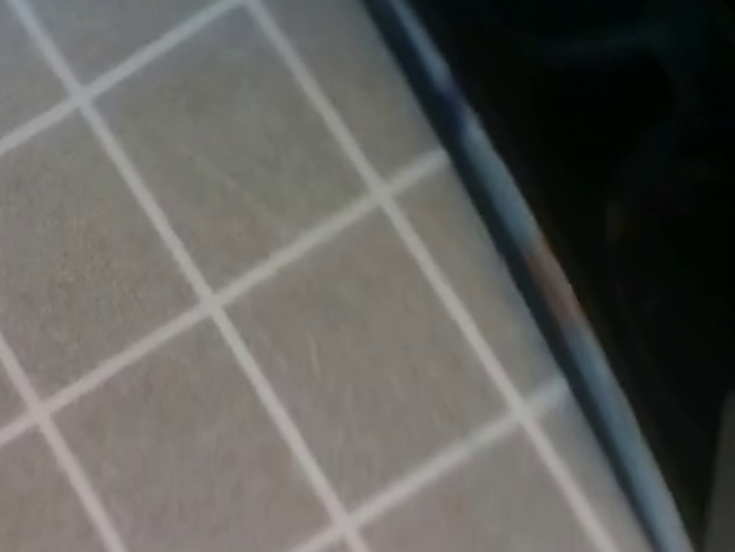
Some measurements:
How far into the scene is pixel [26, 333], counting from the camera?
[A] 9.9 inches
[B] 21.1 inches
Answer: [A]
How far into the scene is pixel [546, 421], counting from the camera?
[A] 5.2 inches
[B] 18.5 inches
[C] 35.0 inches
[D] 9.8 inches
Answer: [D]
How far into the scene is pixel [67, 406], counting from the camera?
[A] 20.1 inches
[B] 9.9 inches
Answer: [B]
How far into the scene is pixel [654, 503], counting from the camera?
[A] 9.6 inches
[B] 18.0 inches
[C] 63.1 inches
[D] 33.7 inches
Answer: [A]
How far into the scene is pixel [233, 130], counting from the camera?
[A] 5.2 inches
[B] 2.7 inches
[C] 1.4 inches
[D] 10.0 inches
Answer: [D]
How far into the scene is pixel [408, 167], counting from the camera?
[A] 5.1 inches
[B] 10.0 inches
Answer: [B]
